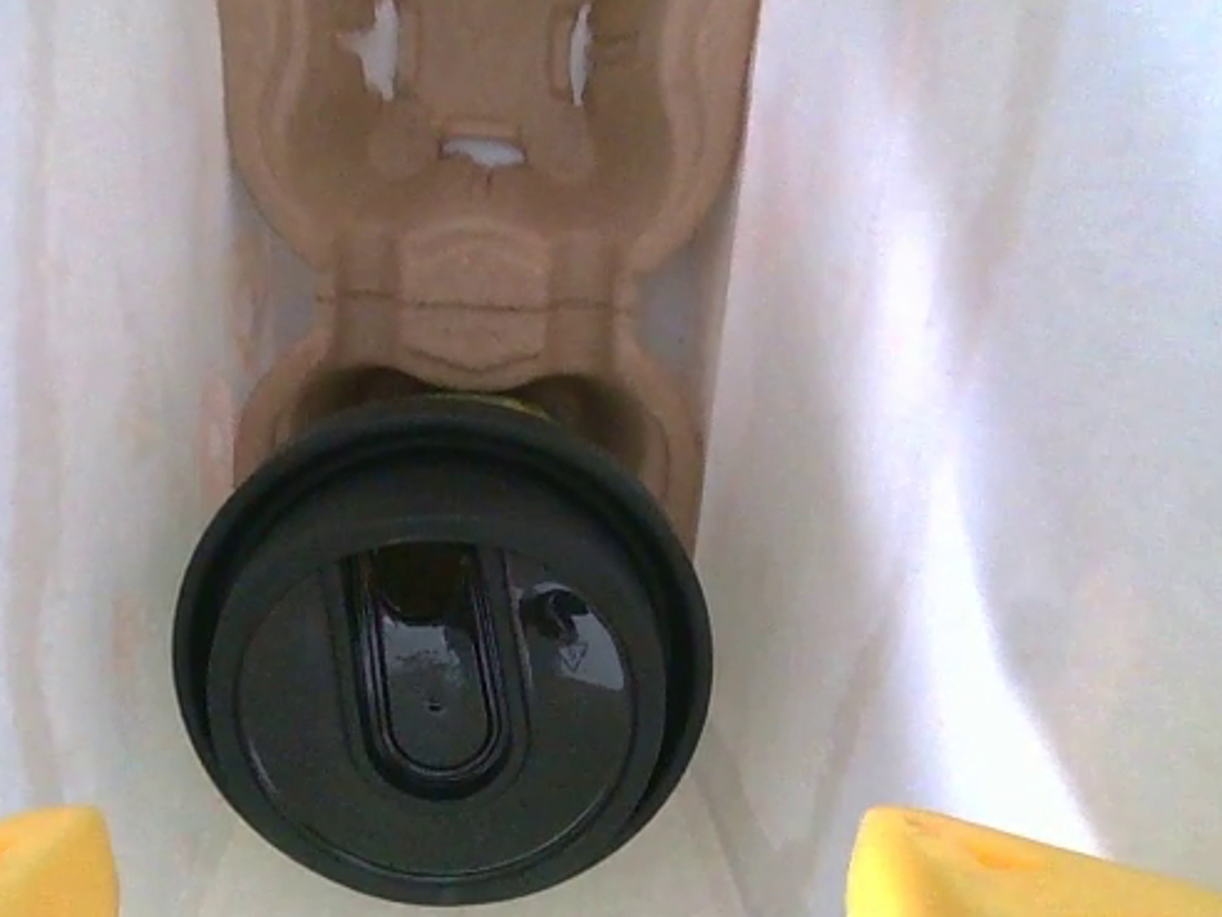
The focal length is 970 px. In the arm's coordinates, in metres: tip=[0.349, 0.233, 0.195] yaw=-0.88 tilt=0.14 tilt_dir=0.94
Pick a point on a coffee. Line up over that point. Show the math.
Coffee: at (440, 682)
Spot straight below the gripper: (495, 615)
Gap right in the image ≈ -0.007 m
Gap up in the image ≈ -0.012 m
Image right, in the arm's axes = (cos(yaw), sin(yaw)) = (cos(-0.88), sin(-0.88)) = (0.637, -0.771)
Image up, in the arm's axes = (-sin(yaw), cos(yaw)) = (0.771, 0.637)
Move = gap right × image right + gap up × image up = -0.007 × (0.637, -0.771) + (-0.012) × (0.771, 0.637) = (-0.014, -0.002) m
New position = tip + move = (0.349, 0.233) + (-0.014, -0.002) = (0.335, 0.231) m
Length of the move = √((-0.014)² + (-0.002)²) = 0.014 m
Lined up before moving (within 0.02 m)? 0.014 < 0.02, so yes
